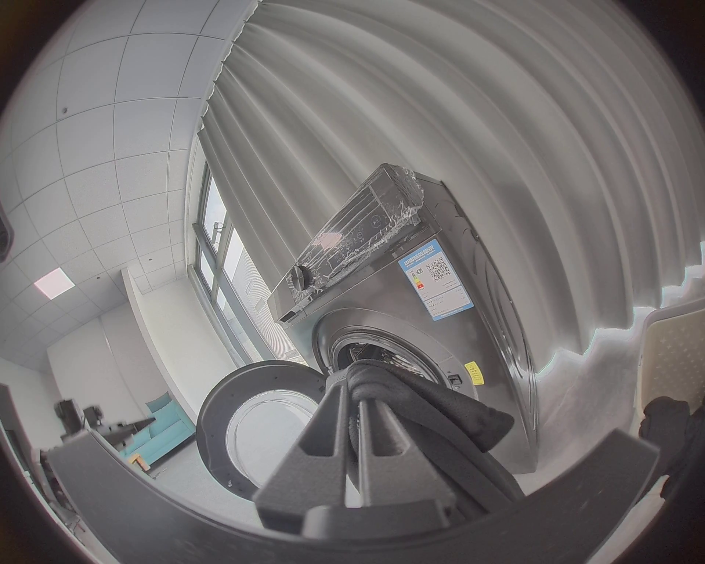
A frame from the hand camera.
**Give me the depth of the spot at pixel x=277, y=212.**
It's 101.0 cm away.

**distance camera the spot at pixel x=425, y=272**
Its depth is about 26.0 cm.

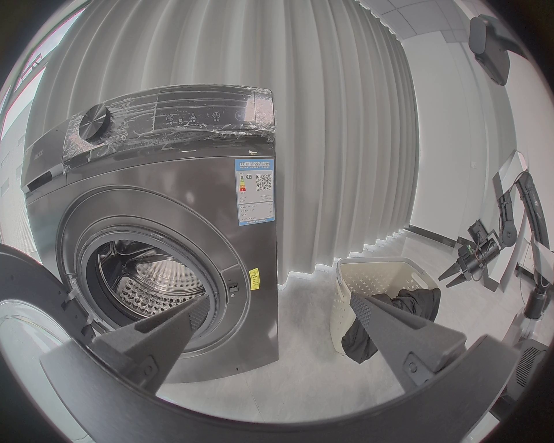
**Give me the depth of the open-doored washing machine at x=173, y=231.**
It's 21.6 cm away.

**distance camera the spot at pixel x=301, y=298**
Its depth is about 81.7 cm.

